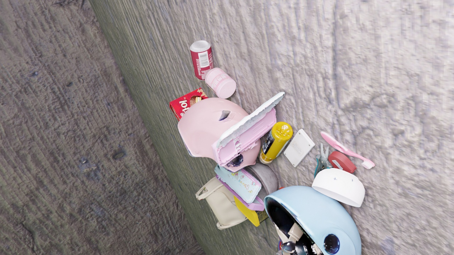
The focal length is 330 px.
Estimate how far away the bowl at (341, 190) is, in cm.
67.9
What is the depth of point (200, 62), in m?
0.975
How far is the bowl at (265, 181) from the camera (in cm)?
103.9
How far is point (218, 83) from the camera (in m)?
0.933
